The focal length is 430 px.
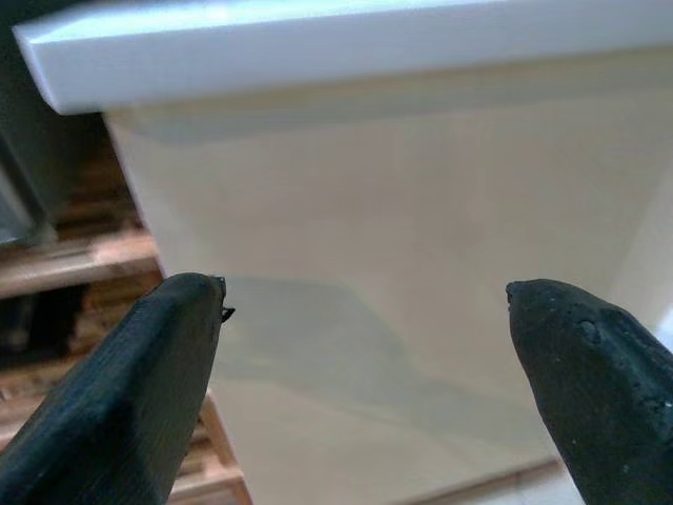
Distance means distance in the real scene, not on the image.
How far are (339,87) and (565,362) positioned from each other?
234 mm

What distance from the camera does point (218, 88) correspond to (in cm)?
24.9

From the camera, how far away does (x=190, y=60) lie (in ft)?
0.771

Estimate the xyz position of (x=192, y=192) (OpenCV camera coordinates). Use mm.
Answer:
(-100, -38, 296)

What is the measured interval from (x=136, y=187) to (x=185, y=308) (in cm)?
23.9

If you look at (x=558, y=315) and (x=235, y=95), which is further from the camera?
(x=235, y=95)

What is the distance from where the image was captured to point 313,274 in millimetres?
370

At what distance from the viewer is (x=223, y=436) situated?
0.498 m

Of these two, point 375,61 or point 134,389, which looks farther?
point 375,61

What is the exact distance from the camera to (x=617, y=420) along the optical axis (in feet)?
0.214

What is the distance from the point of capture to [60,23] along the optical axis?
0.219 m

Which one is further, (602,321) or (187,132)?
(187,132)

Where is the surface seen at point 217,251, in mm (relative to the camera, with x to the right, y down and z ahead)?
(-93, 4, 331)

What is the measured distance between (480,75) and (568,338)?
0.262 m

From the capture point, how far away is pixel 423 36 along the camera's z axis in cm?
26.2

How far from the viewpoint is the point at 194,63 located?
237mm

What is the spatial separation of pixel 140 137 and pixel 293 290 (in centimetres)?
17.5

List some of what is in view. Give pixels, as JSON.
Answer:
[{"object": "cream side panel", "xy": [400, 263]}]
